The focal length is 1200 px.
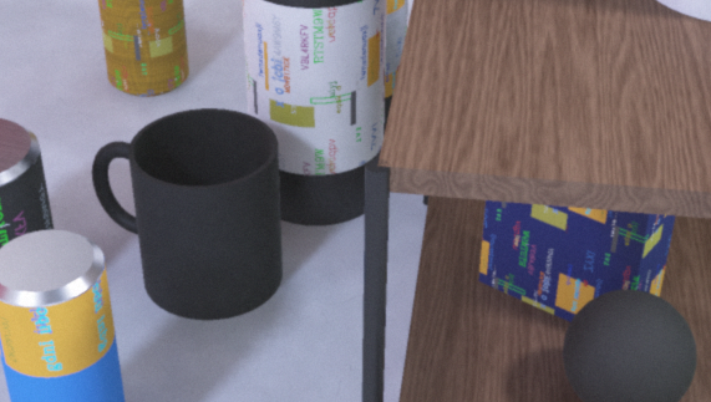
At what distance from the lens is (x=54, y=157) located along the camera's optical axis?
84.3 cm

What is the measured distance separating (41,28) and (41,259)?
51.6 centimetres

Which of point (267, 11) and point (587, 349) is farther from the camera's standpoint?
point (267, 11)

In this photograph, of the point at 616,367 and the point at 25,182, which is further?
the point at 25,182

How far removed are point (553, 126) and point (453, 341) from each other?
11.01 inches

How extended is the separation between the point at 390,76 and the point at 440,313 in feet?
0.663

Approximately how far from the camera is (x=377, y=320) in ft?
1.404

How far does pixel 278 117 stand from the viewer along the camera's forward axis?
73.8 centimetres

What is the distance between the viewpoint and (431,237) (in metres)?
0.753

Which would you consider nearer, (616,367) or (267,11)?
(616,367)

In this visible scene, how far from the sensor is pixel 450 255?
0.738 meters

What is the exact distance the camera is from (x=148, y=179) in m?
0.656

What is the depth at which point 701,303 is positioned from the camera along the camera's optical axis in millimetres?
703

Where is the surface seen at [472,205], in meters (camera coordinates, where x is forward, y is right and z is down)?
(0.781, 0.076, 0.003)

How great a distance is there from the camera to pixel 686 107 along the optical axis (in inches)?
16.76

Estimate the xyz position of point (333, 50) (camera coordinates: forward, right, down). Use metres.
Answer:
(0.707, -0.013, -0.088)

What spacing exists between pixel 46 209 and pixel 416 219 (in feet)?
0.793
